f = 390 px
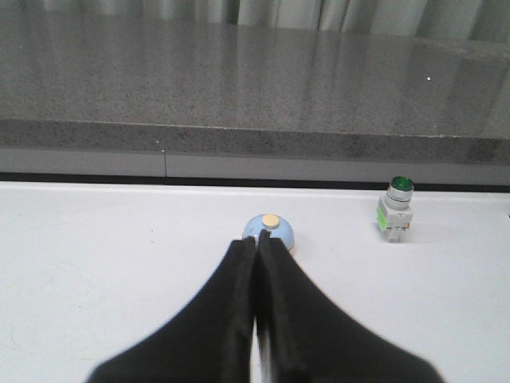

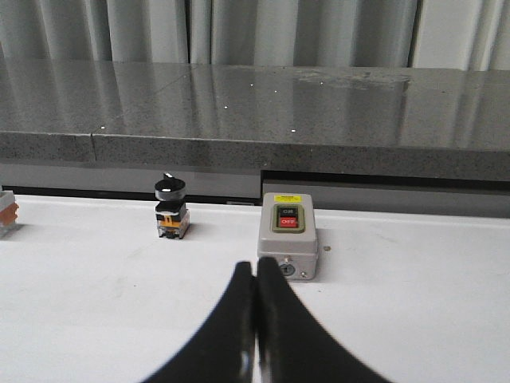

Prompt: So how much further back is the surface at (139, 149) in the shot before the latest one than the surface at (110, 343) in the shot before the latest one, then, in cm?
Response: Approximately 16.8 centimeters

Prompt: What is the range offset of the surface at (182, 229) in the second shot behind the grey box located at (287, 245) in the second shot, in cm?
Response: Approximately 8.8 centimeters

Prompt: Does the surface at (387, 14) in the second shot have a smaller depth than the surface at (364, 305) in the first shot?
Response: Nope

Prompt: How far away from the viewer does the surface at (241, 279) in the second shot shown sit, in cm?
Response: Approximately 9.8 centimeters

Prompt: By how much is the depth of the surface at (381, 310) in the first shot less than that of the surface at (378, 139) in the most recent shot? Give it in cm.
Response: 10.5 centimeters

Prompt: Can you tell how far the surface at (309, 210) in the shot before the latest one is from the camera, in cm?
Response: Approximately 53.0 centimeters

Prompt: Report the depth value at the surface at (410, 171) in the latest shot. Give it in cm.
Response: Approximately 48.3 centimeters

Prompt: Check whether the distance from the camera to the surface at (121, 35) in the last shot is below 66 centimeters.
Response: Nope

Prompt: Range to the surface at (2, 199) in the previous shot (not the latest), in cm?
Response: Approximately 49.9 centimeters

